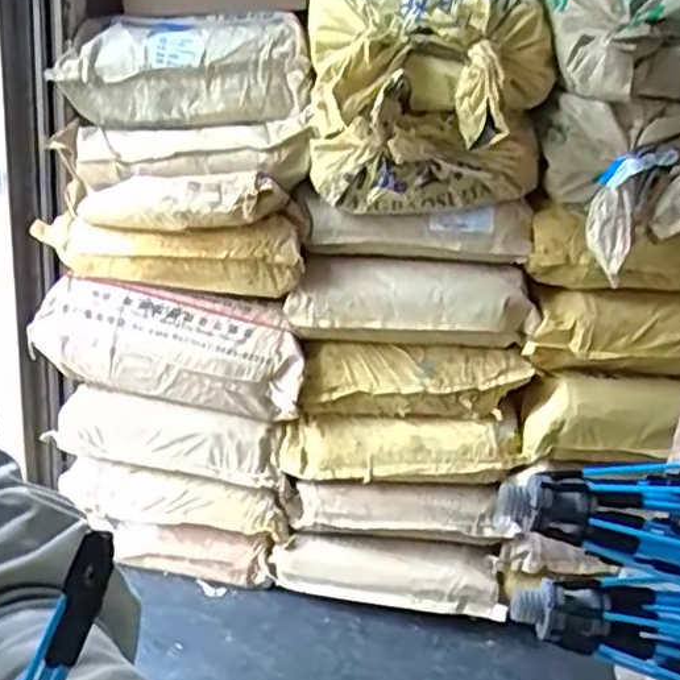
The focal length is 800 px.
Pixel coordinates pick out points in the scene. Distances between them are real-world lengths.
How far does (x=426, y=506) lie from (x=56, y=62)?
94.0 cm

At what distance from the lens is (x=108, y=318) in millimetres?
1338

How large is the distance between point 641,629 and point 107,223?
1125 mm

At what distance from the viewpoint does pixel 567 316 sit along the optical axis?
1297 mm

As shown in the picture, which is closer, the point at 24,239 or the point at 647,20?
the point at 647,20

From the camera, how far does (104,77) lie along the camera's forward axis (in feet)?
4.043

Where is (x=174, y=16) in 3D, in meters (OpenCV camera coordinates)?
(-0.268, -0.523, 1.299)

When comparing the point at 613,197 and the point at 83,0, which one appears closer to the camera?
the point at 613,197

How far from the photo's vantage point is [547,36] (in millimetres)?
1204

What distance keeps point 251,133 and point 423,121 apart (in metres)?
0.274

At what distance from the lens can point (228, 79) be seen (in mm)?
1247

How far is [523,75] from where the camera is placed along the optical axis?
1193mm

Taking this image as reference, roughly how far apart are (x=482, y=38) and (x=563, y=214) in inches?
11.83

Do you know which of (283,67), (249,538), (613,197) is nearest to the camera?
(613,197)

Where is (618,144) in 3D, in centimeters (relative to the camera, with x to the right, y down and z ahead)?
(41.3, -29.0, 119.7)

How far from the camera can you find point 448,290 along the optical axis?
4.297 ft

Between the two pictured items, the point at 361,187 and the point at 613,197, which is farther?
the point at 361,187

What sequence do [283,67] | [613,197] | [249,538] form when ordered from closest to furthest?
[613,197]
[283,67]
[249,538]

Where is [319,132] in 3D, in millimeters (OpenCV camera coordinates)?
(-31, -310, 1203)

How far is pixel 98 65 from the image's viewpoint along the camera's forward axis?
1.230 m

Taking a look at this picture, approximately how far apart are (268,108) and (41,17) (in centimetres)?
36.5

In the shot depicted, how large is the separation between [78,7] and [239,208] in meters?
0.410

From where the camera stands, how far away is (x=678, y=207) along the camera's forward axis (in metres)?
1.139
